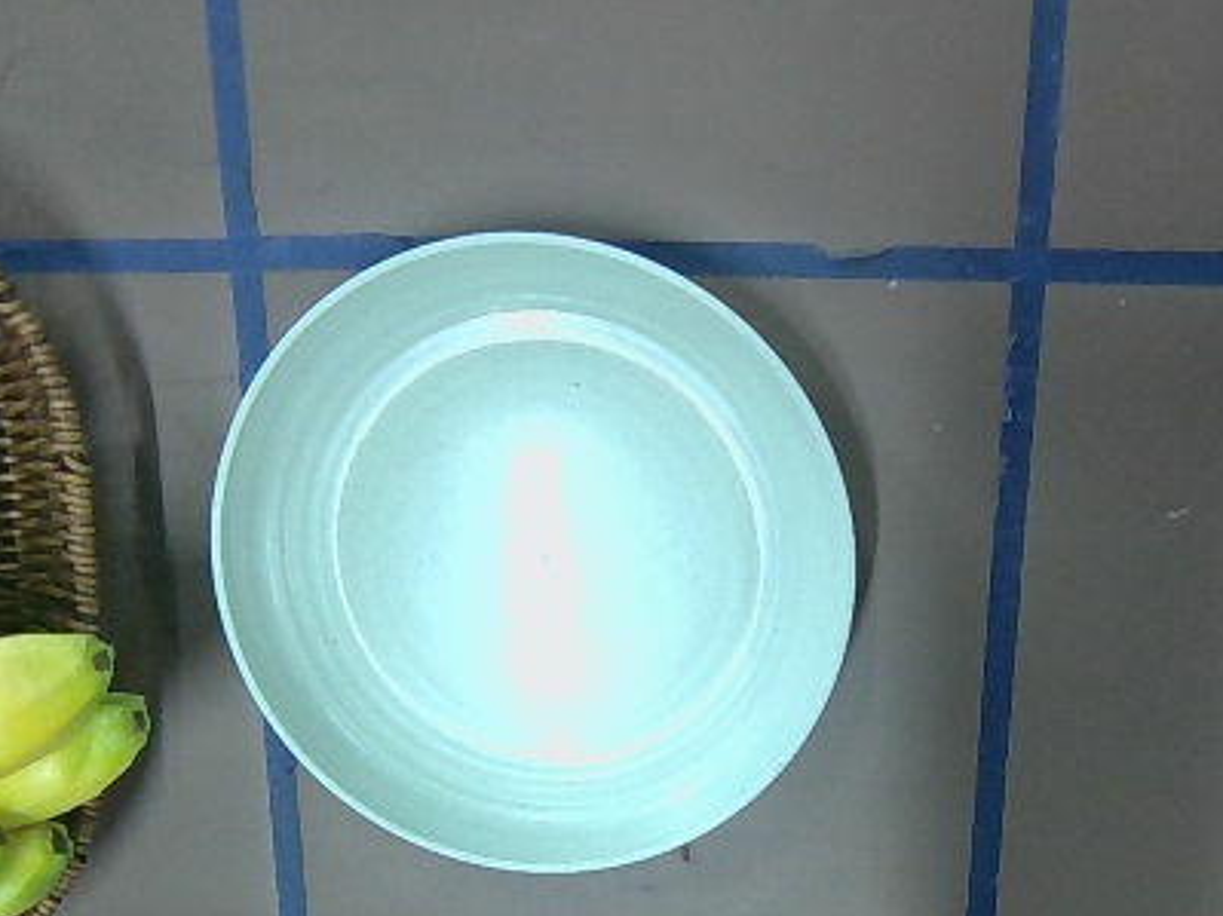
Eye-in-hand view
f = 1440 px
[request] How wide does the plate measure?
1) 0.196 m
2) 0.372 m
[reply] 1
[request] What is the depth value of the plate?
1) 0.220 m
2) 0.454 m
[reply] 2
